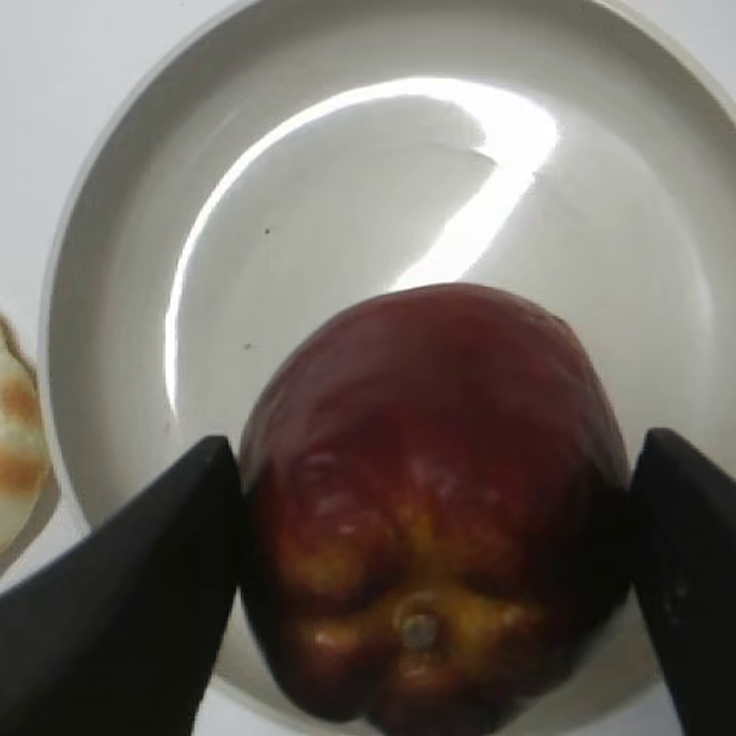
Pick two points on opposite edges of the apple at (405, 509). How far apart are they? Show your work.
Actual size ≈ 5.7 cm
Edge pixels: (247, 509), (627, 509)
Size in the image = 627 − 247 = 380 px
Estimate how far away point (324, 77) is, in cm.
22.3
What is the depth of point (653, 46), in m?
0.19
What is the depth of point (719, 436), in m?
0.20
